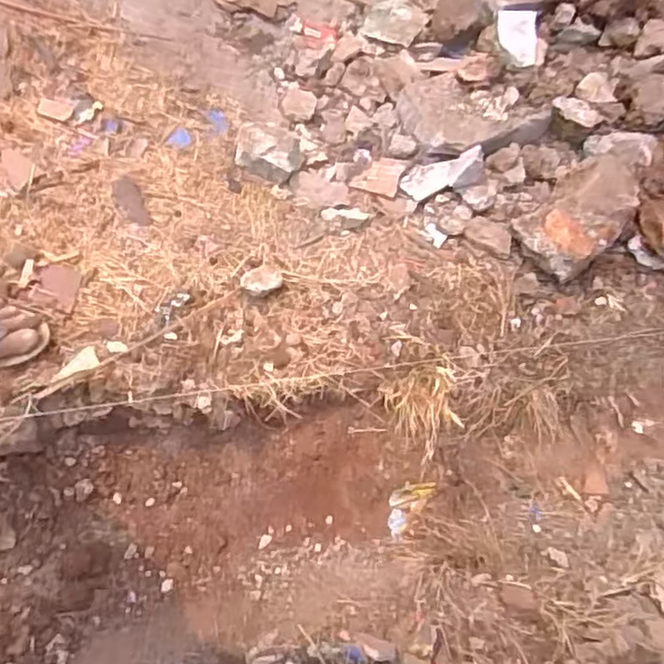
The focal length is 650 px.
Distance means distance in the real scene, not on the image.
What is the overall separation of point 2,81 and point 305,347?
0.835 m

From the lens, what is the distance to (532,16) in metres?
1.476

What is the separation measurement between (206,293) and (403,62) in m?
0.740

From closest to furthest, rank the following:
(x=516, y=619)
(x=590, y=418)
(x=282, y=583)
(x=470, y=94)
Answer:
(x=516, y=619) → (x=282, y=583) → (x=590, y=418) → (x=470, y=94)

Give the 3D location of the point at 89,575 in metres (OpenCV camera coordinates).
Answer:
(-0.405, 0.407, 1.080)

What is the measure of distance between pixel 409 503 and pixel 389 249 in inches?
18.95

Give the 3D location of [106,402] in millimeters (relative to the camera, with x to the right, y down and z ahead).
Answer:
(-358, 111, 1028)

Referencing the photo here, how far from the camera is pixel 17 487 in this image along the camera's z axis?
1.097m

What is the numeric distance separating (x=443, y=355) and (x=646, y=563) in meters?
0.440

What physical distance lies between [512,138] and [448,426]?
65.7 centimetres

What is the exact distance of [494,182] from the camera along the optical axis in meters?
1.327

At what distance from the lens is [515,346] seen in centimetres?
119.4

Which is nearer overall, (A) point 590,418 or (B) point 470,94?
(A) point 590,418

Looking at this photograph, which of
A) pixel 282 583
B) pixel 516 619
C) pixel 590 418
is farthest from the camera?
pixel 590 418

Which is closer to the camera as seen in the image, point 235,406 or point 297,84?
point 235,406

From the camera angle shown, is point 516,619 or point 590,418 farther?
point 590,418

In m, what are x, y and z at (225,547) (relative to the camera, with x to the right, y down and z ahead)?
(-0.186, 0.375, 1.128)

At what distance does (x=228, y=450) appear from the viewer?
1181 mm

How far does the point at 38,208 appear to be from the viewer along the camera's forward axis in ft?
3.886

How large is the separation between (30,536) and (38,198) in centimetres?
59.9

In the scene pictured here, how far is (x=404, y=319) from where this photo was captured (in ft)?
3.863

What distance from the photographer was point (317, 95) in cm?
140.7

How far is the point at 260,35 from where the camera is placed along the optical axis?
1.473 metres
